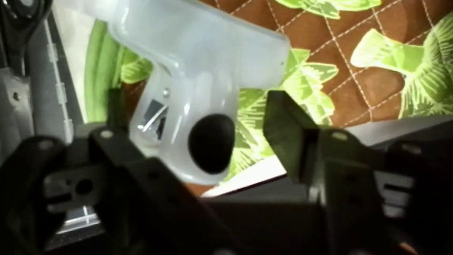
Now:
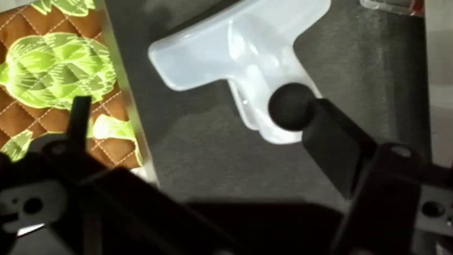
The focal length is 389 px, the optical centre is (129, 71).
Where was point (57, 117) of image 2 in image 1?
[309, 27]
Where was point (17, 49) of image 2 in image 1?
out of view
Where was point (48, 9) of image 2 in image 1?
out of view
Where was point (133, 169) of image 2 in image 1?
[391, 120]
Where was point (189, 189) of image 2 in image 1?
out of view
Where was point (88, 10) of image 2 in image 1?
out of view
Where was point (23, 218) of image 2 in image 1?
on the gripper
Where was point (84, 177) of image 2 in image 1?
on the gripper
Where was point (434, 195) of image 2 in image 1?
on the gripper
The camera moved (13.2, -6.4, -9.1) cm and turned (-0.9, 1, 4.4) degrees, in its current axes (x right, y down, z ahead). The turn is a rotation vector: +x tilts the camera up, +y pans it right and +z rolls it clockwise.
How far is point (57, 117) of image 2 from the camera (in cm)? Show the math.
Match in image 1: (309, 27)
Lens distortion: small
With the camera's turn undone = (309, 27) rotated by (0.9, -1, -4.4) degrees = (297, 8)
Shift in x = 297 - 57 = 240 px
Pixels from centre = 297 - 129 = 168 px
Depth = (focal length × move right - pixels from centre × move ahead) / shift = (389 × 13.2 - 168 × (-9.1)) / 240 = (5134.8 - (-1528.8)) / 240 = 6663.6 / 240 = 27.8 cm
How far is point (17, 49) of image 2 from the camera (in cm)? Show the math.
Match in image 1: out of view, so can't triangulate
Estimated depth ≈ 25.3 cm
